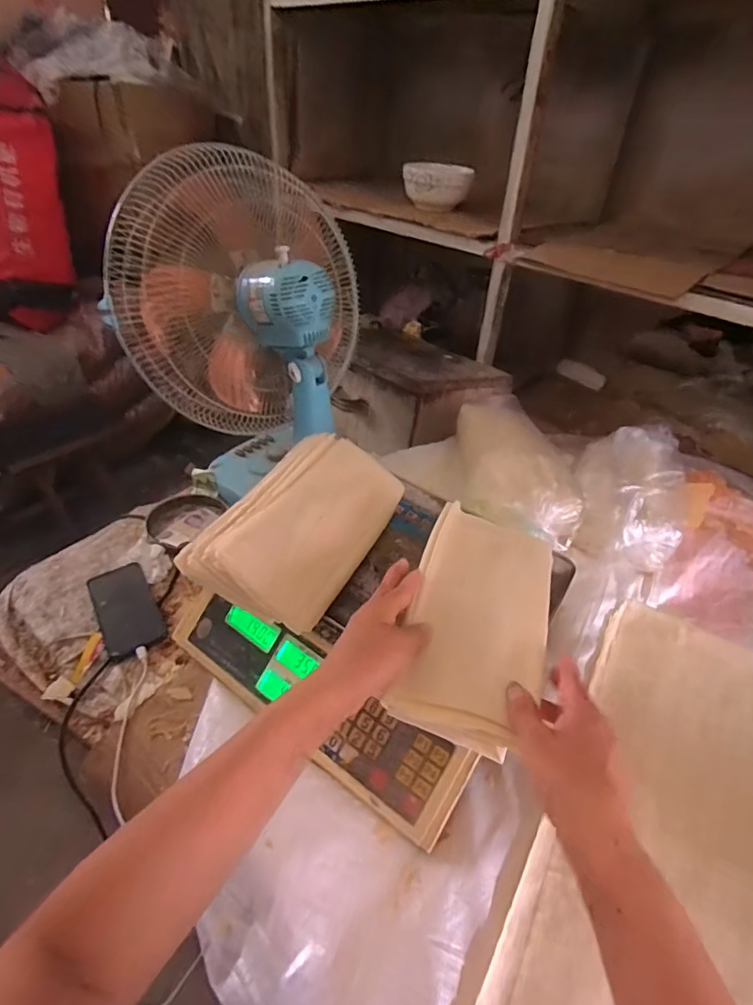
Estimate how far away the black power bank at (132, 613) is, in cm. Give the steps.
Opposite edges: (100, 574), (134, 655)
Actual size ≈ 12.1 cm
Size in pixels = √((134 - 100)² + (655 - 574)²) = 88 px
Focal length ≈ 490 px
Distance from the camera = focal length × actual size / size in pixels = 490 × 12.1 / 88 = 67.4 cm
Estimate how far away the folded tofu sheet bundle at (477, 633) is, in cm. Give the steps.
Opposite edges: (511, 528), (452, 742)
Actual size ≈ 20.6 cm
Size in pixels = √((511 - 452)² + (742 - 528)²) = 222 px
Distance from the camera = focal length × actual size / size in pixels = 490 × 20.6 / 222 = 45.5 cm
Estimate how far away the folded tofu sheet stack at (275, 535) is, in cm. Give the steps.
Opposite edges: (353, 444), (235, 605)
Actual size ≈ 21.2 cm
Size in pixels = √((353 - 235)² + (605 - 444)²) = 200 px
Distance from the camera = focal length × actual size / size in pixels = 490 × 21.2 / 200 = 51.9 cm
